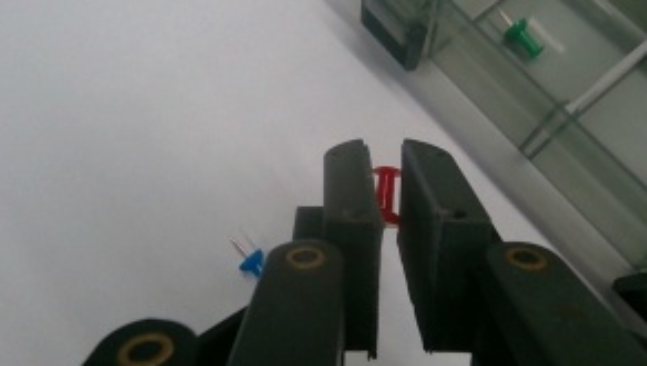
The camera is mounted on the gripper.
1. depth from camera for pixel (x=424, y=327)
(1) 5 centimetres (2) 8 centimetres
2
2. From this vantage point, how far off is pixel (x=362, y=131)?
(1) 71 centimetres (2) 146 centimetres (3) 17 centimetres (4) 34 centimetres
3
3. Say whether pixel (x=176, y=298) is located less than 40 centimetres from the camera that shot this.
(1) Yes (2) No
1
4. How far is pixel (x=176, y=298) to pixel (x=424, y=327)?
(1) 21 centimetres (2) 10 centimetres
2
5. Report the point-to-point distance between pixel (x=293, y=27) and pixel (x=118, y=85).
(1) 13 centimetres (2) 4 centimetres (3) 25 centimetres (4) 7 centimetres
4
